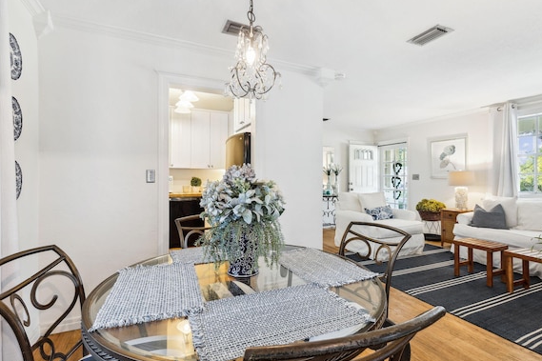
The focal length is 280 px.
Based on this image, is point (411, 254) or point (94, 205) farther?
point (411, 254)

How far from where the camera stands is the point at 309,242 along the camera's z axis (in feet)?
10.00

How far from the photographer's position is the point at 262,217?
123cm

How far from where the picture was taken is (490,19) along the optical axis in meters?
2.19

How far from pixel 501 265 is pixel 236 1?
3.94m

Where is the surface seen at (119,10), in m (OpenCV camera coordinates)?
(-1.11, -1.24, 2.09)

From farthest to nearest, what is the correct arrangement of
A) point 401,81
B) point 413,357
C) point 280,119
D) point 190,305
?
point 401,81, point 280,119, point 413,357, point 190,305

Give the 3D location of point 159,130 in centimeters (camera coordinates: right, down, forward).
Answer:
(-96, -44, 246)

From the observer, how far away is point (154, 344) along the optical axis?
757mm

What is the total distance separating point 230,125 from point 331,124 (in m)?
2.39

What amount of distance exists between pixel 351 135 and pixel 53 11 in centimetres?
619

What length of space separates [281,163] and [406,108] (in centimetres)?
326

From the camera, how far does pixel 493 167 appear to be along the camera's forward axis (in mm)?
4685

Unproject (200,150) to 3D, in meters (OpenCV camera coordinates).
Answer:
(-1.34, -0.58, 5.39)

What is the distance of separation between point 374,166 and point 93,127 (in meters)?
6.47

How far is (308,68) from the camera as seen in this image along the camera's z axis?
3.05 m

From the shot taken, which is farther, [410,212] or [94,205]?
[410,212]

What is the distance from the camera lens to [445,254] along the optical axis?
13.9 ft

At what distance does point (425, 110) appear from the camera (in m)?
5.15

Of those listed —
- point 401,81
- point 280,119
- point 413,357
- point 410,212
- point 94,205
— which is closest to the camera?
point 413,357

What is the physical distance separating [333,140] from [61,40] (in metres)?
5.64

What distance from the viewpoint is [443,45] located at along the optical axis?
2626mm

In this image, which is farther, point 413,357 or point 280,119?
point 280,119
